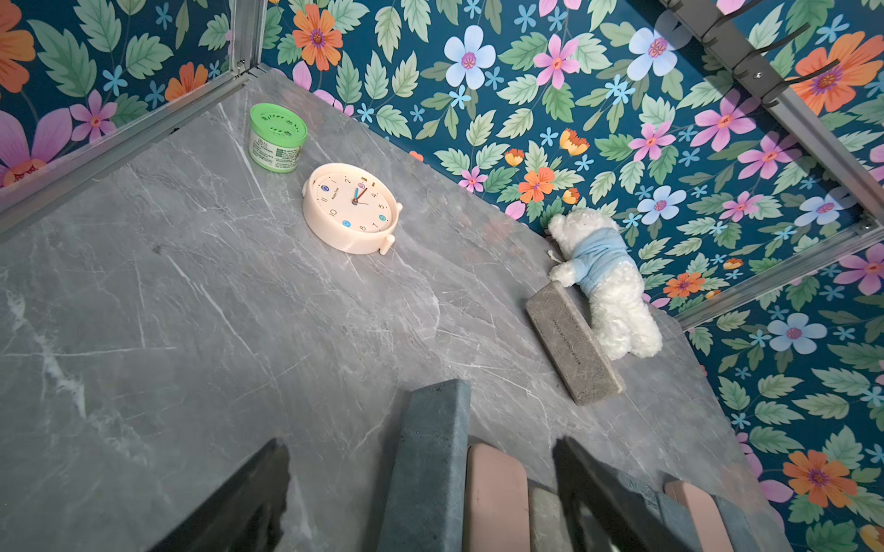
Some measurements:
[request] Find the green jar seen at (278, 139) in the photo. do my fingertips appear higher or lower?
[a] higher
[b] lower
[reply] [b]
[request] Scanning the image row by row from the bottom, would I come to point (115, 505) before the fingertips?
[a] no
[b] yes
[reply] [b]
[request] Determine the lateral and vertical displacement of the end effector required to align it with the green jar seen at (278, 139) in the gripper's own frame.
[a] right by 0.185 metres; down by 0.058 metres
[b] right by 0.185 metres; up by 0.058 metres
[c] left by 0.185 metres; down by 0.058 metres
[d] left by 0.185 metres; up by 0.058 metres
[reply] [d]
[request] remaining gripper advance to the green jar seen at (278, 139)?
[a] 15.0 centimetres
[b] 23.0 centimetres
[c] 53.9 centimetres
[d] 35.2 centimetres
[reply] [d]
